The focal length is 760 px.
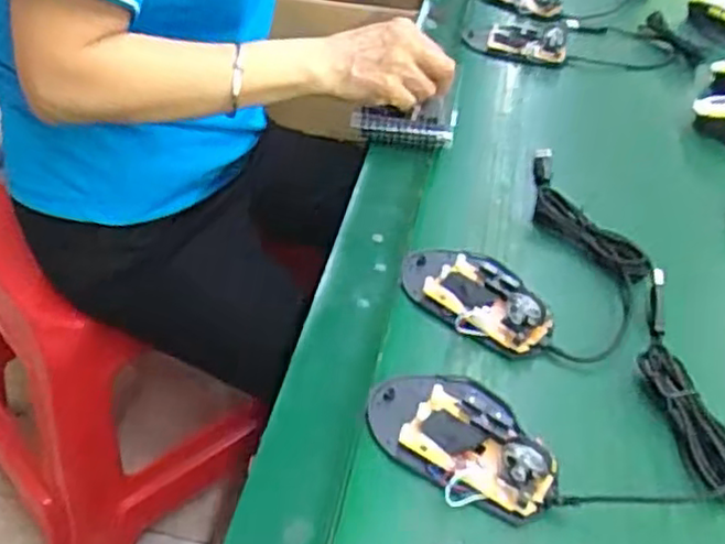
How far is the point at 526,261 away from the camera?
551 millimetres

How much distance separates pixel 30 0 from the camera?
542 millimetres

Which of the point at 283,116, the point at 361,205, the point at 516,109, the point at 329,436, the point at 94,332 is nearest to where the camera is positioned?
the point at 329,436

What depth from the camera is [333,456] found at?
411mm

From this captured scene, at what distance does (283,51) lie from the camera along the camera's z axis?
0.640 metres

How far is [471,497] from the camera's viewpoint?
1.292ft

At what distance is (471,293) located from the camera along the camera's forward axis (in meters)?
0.496

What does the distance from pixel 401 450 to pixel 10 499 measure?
3.042ft

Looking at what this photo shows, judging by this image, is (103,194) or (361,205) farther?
(103,194)

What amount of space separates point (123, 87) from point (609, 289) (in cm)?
38.5

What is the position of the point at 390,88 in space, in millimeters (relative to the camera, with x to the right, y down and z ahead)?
(23, -150, 624)

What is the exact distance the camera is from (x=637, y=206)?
2.255 ft

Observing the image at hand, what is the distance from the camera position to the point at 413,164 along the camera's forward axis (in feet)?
2.010

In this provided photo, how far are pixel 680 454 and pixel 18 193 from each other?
2.079 feet

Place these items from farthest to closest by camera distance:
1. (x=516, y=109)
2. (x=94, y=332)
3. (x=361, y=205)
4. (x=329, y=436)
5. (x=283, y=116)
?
1. (x=283, y=116)
2. (x=94, y=332)
3. (x=516, y=109)
4. (x=361, y=205)
5. (x=329, y=436)

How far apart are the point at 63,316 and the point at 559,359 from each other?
0.549 metres

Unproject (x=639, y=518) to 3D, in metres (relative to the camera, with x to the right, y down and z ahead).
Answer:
(0.136, 0.121, 0.374)

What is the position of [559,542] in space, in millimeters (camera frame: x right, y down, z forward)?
(97, 134, 376)

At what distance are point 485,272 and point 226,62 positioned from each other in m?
0.270

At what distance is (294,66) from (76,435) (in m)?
0.520

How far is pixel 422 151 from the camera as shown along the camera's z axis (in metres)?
0.620

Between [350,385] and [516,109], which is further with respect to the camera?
[516,109]

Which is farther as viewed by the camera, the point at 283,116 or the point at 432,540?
the point at 283,116
